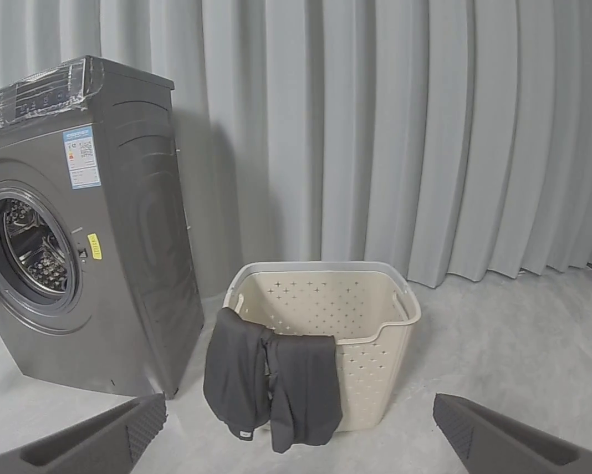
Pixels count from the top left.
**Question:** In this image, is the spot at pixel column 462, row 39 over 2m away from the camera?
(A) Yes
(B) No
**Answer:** (B)

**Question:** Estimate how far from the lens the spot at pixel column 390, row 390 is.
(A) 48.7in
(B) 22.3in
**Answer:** (B)

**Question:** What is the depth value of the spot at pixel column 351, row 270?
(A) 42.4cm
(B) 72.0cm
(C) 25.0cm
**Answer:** (B)

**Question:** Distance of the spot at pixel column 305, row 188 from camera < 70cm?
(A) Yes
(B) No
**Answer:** (B)

